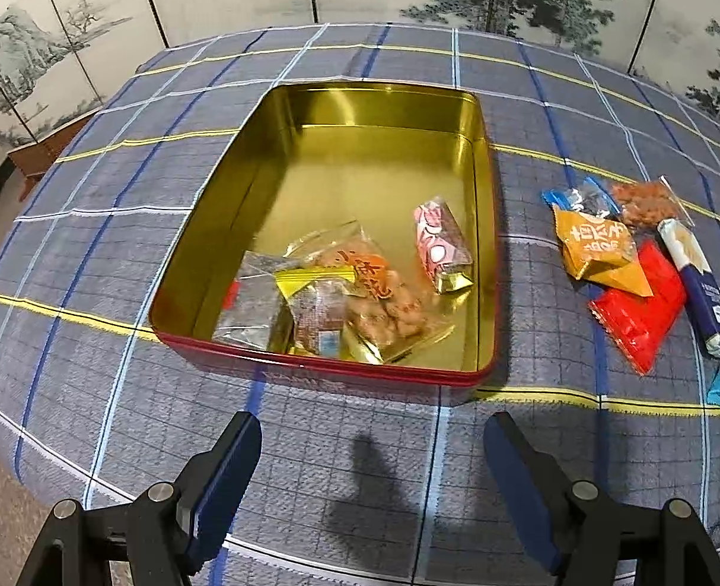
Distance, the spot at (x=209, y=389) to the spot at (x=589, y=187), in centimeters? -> It comes to 30.7 cm.
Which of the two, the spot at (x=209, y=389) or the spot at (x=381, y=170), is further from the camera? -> That would be the spot at (x=381, y=170).
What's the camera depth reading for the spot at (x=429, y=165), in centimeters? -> It's roughly 28.1 cm from the lens.
